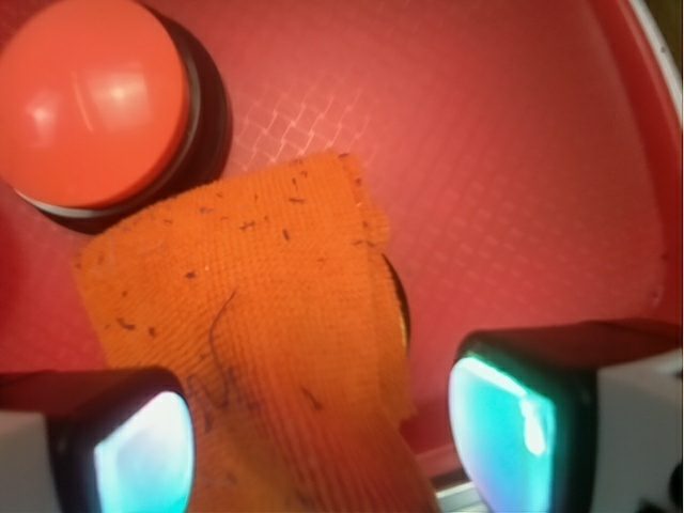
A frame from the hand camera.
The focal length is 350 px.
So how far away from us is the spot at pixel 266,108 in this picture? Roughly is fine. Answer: Depth: 139 millimeters.
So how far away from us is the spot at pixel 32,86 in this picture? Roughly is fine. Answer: Depth: 102 millimeters.
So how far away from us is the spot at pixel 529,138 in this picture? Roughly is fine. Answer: Depth: 147 millimeters.
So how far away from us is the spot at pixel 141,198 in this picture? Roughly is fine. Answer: Depth: 114 millimeters.
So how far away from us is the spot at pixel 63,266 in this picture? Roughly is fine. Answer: Depth: 136 millimeters.
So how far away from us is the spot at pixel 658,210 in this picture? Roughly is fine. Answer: Depth: 152 millimeters.
